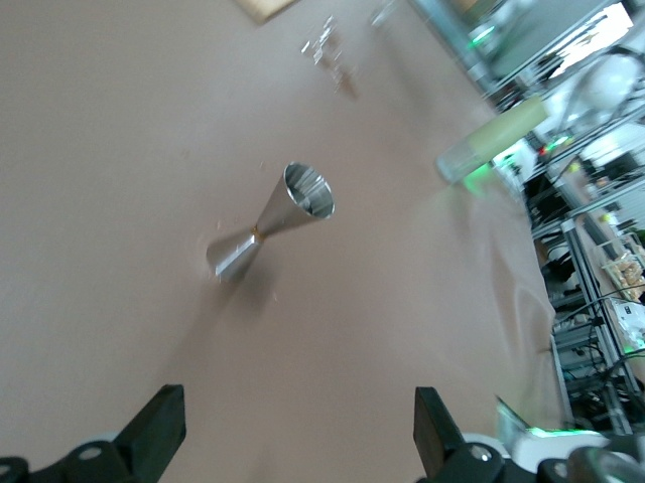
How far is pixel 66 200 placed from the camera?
0.900 feet

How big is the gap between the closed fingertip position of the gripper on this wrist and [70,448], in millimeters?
148

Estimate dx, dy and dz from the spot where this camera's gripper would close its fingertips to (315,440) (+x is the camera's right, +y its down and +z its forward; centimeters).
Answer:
(0.2, 10.0, 15.9)

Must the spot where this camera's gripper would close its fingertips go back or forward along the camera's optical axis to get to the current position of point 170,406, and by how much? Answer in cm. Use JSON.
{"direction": "back", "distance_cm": 2.7}

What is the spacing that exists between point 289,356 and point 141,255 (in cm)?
15.0

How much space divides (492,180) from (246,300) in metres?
1.02

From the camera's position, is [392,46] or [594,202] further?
[594,202]

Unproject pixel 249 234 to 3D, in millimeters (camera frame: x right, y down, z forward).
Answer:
(-69, -10, 354)

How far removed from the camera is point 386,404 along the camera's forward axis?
1.318 feet

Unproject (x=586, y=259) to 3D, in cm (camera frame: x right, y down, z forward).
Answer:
(115.9, 5.9, 172.5)

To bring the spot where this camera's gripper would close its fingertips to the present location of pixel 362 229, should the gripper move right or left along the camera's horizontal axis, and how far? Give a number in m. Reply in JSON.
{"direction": "right", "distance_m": 0.060}

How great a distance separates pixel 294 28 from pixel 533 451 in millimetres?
752

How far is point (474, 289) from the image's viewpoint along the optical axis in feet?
2.26

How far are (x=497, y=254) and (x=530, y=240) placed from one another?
0.35 metres

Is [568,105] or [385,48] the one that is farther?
[568,105]

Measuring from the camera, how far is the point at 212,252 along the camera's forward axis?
13.40 inches

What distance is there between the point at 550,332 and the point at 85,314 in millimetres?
888

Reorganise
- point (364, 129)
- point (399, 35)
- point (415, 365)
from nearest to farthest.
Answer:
1. point (415, 365)
2. point (364, 129)
3. point (399, 35)

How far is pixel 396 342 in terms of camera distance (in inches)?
18.26

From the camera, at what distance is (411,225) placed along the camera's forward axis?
640 millimetres

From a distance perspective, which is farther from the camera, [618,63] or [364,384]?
[618,63]

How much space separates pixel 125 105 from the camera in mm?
350

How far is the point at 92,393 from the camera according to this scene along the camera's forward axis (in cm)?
23.2

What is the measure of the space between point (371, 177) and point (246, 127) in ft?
0.76

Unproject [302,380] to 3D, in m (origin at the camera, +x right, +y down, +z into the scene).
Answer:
(-0.020, 0.119, 0.343)

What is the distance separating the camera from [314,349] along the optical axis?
14.57 inches

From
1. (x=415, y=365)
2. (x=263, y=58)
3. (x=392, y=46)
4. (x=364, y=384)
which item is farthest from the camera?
(x=392, y=46)
